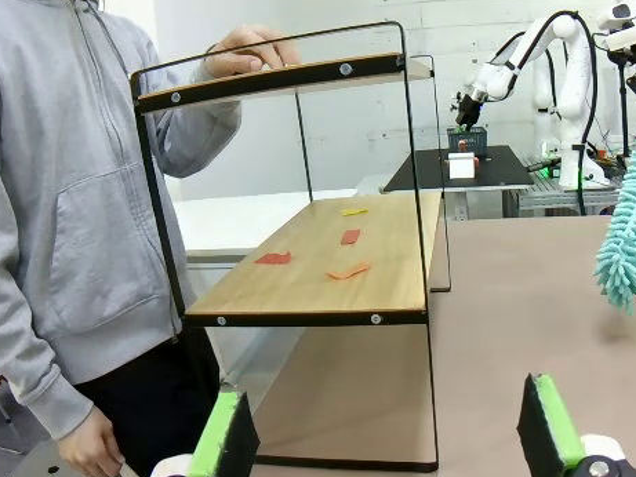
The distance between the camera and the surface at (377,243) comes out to 51.7 cm.
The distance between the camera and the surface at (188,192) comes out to 208.5 cm.
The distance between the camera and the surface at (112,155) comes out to 57.3 cm.
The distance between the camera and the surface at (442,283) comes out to 79.1 cm.
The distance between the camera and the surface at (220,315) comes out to 39.6 cm.
